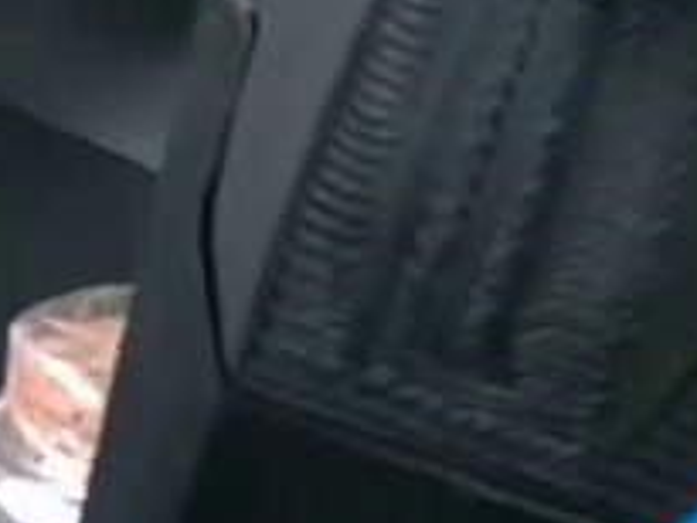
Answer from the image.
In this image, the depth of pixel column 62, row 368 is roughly 7.7 cm.
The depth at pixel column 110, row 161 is 11.2 cm.
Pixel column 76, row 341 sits 8.1 cm from the camera.
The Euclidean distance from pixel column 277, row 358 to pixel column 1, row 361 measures 6.7 cm.
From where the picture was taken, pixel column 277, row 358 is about 4.6 cm away.
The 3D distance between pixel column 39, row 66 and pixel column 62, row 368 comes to 4.2 cm.
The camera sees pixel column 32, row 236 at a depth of 10.7 cm.
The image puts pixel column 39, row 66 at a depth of 10.8 cm.
